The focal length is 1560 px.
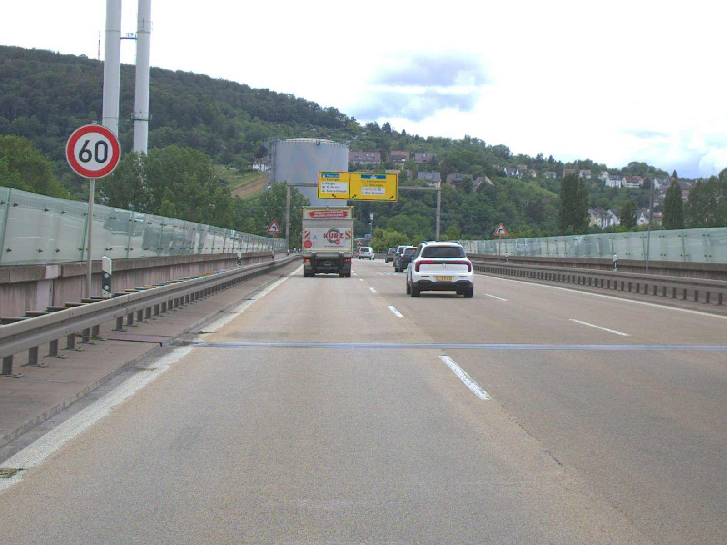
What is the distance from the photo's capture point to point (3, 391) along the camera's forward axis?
14698 mm

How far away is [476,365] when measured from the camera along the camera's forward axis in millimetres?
19961

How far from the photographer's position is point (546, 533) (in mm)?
8464

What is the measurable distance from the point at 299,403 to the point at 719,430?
4046mm

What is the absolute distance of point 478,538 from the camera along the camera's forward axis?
833cm

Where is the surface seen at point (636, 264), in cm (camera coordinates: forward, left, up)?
(5757, -1005, 31)

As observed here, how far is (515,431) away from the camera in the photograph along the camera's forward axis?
1307cm

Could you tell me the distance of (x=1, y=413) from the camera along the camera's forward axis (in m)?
13.0

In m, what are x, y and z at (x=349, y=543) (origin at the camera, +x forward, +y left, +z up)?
(8.09, 0.07, -1.40)

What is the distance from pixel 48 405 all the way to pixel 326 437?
9.31ft

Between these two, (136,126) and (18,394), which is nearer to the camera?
(18,394)

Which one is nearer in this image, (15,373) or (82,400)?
(82,400)

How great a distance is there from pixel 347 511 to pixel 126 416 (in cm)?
507

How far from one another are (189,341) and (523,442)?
41.7 ft

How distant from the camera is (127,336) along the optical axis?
23.2m

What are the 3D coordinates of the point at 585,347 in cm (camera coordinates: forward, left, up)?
(2408, -342, -114)

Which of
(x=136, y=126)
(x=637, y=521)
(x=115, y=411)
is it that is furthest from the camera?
(x=136, y=126)

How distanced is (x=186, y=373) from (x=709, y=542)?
10.9 m

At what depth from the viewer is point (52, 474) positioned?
10.4 meters

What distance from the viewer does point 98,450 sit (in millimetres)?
11594

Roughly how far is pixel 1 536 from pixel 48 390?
7084 millimetres

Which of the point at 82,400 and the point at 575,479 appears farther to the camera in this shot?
the point at 82,400

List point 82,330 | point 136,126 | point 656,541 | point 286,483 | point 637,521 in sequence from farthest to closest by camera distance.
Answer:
point 136,126 → point 82,330 → point 286,483 → point 637,521 → point 656,541
